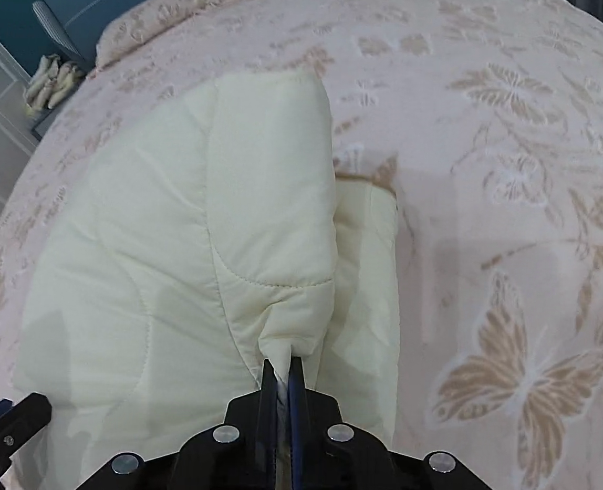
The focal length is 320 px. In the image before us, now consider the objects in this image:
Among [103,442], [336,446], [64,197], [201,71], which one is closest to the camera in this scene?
[336,446]

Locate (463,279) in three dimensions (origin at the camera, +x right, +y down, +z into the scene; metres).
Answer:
(0.109, 0.020, 0.199)

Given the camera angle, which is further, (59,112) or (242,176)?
(59,112)

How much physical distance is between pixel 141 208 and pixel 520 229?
0.815 feet

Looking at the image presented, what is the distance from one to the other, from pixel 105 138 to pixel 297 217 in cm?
61.8

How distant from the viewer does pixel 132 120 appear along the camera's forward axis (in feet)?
1.790

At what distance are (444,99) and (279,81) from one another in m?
0.246

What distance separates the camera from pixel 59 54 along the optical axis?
1.273 metres

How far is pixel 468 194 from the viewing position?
0.234 meters

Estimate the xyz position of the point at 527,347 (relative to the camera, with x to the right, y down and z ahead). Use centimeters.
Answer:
(14.3, 5.8, 16.0)

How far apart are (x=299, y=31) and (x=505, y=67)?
38.0 cm

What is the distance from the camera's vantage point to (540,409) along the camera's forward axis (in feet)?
0.446

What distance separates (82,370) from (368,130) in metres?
0.307

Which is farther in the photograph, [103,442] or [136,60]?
[136,60]

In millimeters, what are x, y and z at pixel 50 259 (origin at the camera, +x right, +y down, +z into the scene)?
(-148, 3, 151)

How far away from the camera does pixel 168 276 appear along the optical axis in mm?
132

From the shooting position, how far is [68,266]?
0.476 feet

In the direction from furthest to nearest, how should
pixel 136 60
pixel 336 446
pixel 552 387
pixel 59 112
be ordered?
pixel 59 112 > pixel 136 60 > pixel 552 387 > pixel 336 446

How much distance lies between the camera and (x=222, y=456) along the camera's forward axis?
6.3 cm

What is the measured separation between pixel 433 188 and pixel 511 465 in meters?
0.207

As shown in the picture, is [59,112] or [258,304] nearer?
[258,304]

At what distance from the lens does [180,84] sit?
55.3 centimetres

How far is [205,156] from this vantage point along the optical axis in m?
0.145
